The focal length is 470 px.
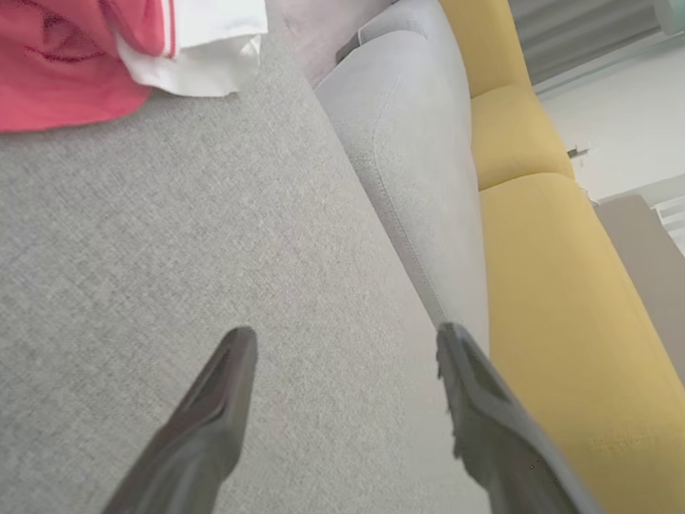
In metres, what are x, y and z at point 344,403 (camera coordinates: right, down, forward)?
(0.001, 0.083, 0.258)

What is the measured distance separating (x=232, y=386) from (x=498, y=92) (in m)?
2.824

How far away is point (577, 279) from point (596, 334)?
201 millimetres

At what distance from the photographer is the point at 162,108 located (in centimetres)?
20.4

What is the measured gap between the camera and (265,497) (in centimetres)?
18.6

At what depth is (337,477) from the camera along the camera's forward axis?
233mm

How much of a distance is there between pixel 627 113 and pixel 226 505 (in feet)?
9.369

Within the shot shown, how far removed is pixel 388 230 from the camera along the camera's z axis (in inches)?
26.77

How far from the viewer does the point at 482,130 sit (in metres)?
2.186

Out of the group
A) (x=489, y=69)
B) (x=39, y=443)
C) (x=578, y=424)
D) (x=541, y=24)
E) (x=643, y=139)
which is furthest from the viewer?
(x=541, y=24)

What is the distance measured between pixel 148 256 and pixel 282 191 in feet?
0.374

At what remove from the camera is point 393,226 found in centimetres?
67.6

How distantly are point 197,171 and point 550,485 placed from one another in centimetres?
18.9

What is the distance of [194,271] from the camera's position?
190 millimetres

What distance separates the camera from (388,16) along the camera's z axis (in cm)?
177.5

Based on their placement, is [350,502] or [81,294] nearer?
[81,294]

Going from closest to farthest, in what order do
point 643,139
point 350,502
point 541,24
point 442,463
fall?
point 350,502 → point 442,463 → point 643,139 → point 541,24

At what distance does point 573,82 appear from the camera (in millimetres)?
3168

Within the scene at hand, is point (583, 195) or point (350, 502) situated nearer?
point (350, 502)

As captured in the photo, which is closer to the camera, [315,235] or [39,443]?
[39,443]

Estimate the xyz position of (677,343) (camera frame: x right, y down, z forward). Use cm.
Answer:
(88.8, 22.8, 119.5)

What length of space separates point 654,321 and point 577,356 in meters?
0.565

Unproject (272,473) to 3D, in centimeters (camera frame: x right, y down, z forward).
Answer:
(-3.0, 9.3, 19.3)
